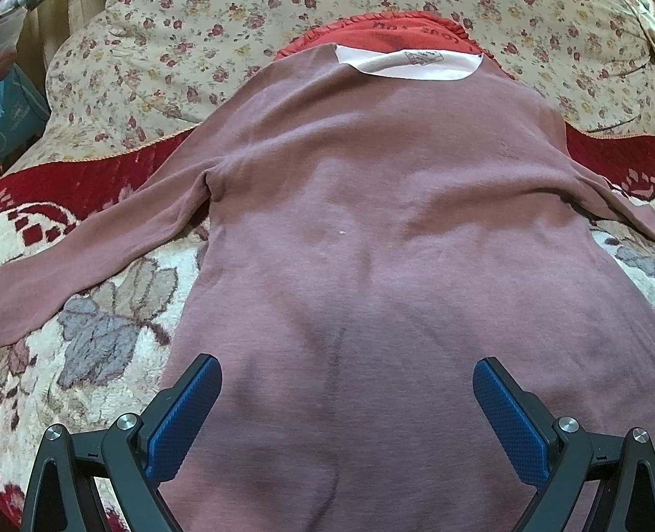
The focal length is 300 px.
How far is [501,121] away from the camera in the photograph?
9.62 inches

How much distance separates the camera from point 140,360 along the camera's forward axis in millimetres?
159

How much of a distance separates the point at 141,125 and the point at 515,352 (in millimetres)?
583

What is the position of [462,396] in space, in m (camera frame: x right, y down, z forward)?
(0.066, 0.064, 0.130)

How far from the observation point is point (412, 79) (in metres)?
0.25

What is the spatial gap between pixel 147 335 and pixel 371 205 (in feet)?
0.61

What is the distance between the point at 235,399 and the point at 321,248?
110mm

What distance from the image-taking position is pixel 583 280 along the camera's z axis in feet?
0.57

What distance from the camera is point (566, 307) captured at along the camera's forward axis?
15.9cm

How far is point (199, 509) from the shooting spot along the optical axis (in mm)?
98

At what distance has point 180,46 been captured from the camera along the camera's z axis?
0.39 meters

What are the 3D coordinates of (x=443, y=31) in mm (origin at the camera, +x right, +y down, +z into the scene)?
(143, -310, 287)

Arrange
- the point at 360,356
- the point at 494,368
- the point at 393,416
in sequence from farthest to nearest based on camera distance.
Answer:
the point at 360,356
the point at 393,416
the point at 494,368

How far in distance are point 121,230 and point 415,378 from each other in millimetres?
292

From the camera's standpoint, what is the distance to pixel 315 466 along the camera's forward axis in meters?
0.11

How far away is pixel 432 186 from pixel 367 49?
0.642 ft

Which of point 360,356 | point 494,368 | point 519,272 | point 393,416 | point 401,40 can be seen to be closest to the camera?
point 494,368

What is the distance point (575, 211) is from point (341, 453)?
1.073ft

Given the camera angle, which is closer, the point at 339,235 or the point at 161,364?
the point at 161,364

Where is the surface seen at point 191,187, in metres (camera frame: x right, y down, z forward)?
(-0.124, -0.072, 0.251)

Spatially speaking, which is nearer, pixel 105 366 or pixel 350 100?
pixel 105 366

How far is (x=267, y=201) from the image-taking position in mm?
247

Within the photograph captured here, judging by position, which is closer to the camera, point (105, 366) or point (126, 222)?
point (105, 366)
